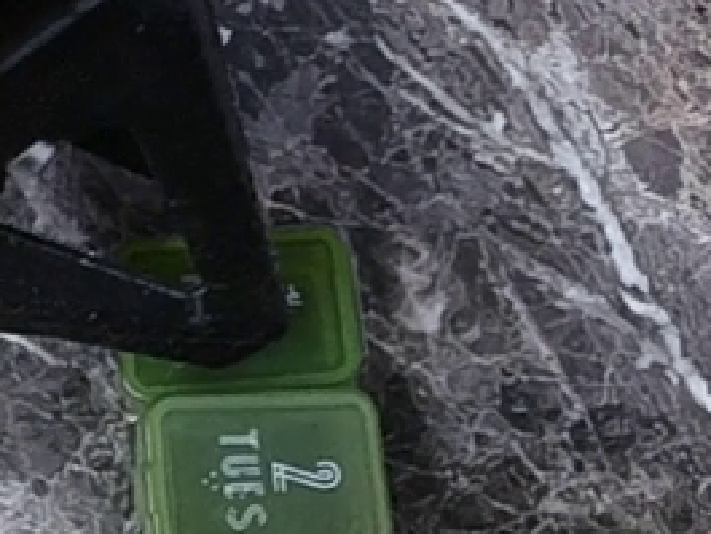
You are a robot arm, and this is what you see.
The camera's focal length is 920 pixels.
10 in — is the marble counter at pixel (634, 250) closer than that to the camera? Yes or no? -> yes
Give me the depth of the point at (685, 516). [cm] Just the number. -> 17.9
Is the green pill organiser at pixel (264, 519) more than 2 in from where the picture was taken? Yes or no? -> yes
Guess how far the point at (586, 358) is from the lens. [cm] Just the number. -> 18.6
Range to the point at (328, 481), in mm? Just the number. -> 141
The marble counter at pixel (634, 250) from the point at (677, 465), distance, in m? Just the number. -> 0.048
